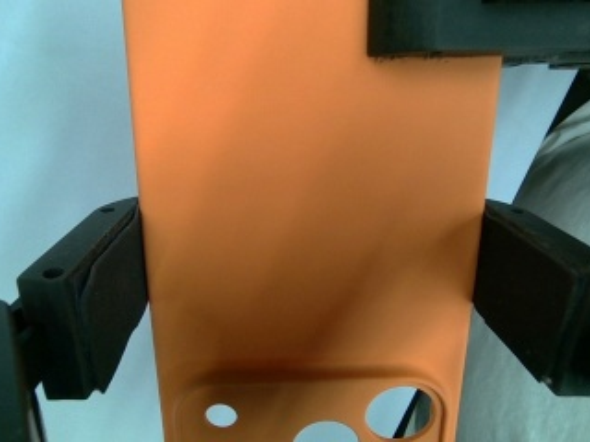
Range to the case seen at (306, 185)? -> roughly 8cm
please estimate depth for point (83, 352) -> roughly 7cm
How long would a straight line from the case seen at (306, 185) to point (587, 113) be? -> roughly 34cm
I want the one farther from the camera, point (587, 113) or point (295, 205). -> point (587, 113)
